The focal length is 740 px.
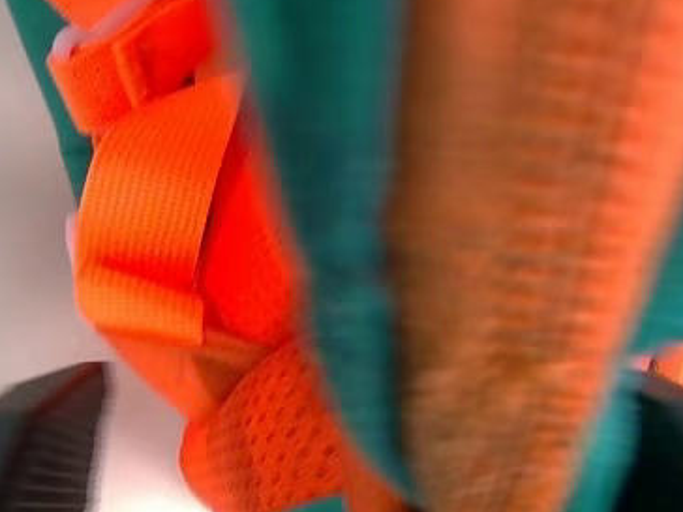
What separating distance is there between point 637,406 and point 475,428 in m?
0.025

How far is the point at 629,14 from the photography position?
56 millimetres

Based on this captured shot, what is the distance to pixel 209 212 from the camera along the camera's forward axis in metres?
0.115

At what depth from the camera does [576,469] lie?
6.7 centimetres

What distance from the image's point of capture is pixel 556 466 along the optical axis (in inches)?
2.49

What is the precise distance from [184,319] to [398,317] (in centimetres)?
6.0

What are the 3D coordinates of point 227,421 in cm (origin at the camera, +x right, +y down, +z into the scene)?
(-1.8, 2.6, 11.5)

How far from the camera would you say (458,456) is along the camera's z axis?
0.061 meters

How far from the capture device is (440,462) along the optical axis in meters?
0.062

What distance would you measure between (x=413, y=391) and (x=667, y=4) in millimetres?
33

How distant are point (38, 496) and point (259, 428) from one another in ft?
0.147

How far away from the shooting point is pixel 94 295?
0.378 feet

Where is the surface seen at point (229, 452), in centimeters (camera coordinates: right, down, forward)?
(-1.8, 3.1, 11.4)

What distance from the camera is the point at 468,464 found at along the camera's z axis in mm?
62

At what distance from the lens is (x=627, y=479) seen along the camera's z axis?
0.249 feet

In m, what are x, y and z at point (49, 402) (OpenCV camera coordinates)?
(-0.032, 0.016, 0.077)

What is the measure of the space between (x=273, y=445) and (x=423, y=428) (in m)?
0.051
